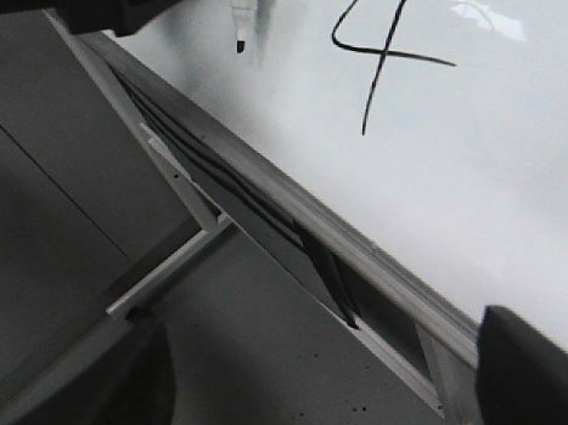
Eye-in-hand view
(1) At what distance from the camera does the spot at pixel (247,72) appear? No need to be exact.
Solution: 38 cm
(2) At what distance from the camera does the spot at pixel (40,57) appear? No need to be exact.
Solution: 99 cm
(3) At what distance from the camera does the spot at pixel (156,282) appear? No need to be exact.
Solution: 142 cm
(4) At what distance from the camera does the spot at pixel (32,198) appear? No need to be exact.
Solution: 114 cm
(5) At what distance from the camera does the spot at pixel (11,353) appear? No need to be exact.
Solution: 132 cm
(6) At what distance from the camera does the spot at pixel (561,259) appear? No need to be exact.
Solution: 24 cm
